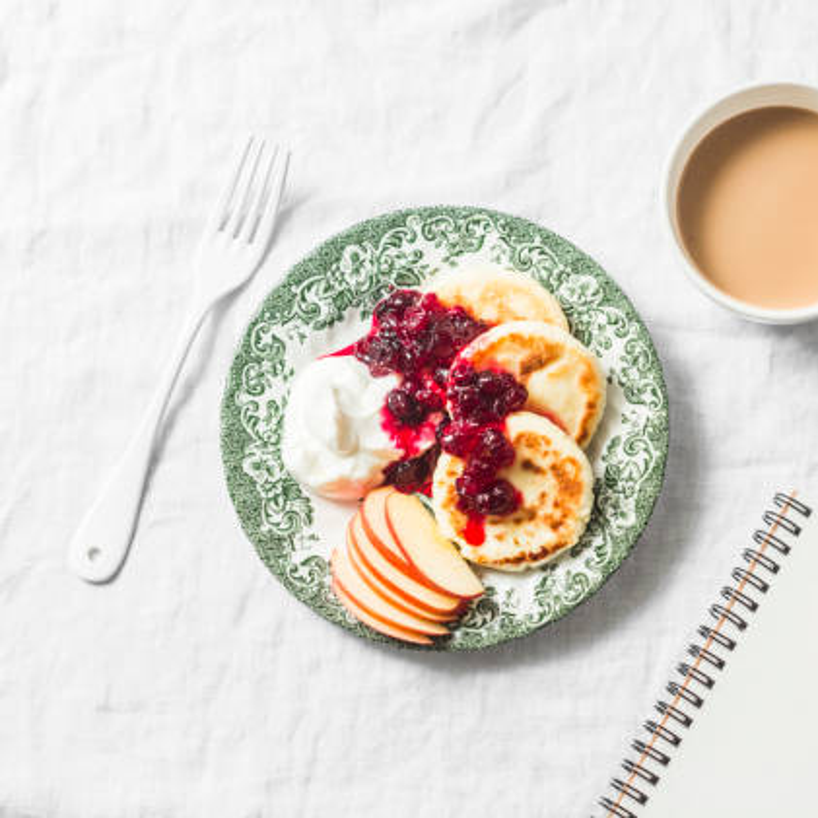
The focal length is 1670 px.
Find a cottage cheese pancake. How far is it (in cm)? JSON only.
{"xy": [541, 496], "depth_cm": 67.1}
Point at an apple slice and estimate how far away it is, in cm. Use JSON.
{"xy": [377, 601], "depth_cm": 66.8}
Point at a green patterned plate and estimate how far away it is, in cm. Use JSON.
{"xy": [346, 313], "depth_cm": 69.0}
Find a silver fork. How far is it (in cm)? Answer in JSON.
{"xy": [210, 284], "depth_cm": 71.9}
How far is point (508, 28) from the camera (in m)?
0.729
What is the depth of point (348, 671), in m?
0.703
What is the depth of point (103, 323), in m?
0.730
